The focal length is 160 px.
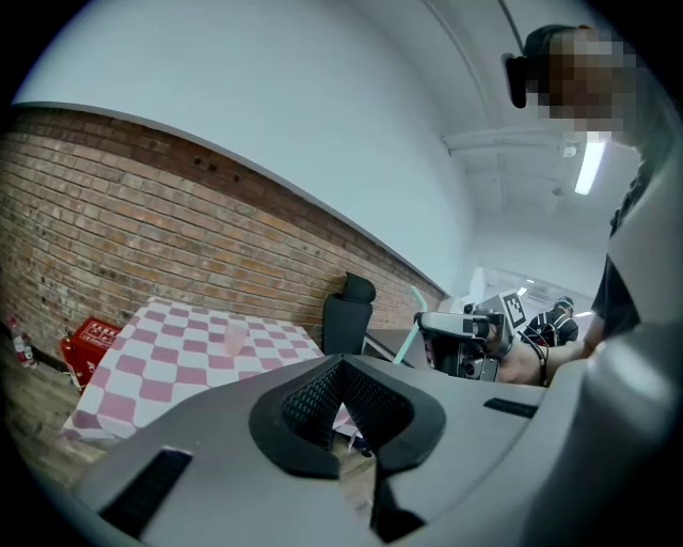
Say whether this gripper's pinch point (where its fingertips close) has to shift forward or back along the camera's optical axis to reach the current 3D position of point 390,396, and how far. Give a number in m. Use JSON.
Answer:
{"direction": "back", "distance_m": 0.049}

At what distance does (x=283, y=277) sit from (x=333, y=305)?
31.5cm

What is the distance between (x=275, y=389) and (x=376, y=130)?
117.5 centimetres

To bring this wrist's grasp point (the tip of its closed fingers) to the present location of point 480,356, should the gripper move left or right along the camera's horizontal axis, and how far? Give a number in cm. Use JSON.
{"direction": "right", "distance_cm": 20.4}

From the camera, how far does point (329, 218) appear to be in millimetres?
910

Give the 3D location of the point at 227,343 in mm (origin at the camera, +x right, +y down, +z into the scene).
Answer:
(-379, 232, 453)

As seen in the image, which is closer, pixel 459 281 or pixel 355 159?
pixel 355 159

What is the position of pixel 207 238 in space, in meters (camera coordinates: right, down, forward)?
(-0.589, -0.158, 0.586)

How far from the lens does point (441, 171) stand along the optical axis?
1267 mm

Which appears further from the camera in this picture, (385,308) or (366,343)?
(385,308)

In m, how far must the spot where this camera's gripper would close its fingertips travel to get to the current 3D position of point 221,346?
0.608

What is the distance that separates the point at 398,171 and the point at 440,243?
0.973 meters

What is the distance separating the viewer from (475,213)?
220.5 centimetres

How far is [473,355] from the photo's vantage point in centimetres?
19.0

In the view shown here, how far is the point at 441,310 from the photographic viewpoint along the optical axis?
2.403 meters

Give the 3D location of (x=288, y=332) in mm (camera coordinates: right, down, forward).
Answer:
(-274, 307, 798)

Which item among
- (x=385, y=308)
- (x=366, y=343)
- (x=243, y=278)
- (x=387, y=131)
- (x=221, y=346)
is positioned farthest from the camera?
(x=385, y=308)

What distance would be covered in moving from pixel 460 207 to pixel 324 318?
2158 mm

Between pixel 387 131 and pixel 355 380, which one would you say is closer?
pixel 355 380

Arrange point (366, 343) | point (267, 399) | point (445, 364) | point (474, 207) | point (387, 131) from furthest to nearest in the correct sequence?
point (474, 207)
point (366, 343)
point (387, 131)
point (445, 364)
point (267, 399)

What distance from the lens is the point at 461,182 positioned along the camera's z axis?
1.609 m

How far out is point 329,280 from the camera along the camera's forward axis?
1.025 metres

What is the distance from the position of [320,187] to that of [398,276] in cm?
108.8

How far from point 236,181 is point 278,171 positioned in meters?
0.215

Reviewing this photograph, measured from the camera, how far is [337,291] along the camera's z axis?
3.565ft

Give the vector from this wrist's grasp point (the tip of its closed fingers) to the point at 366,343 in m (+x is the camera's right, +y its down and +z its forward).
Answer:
(0.213, 0.538, 1.197)

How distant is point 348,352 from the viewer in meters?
1.035
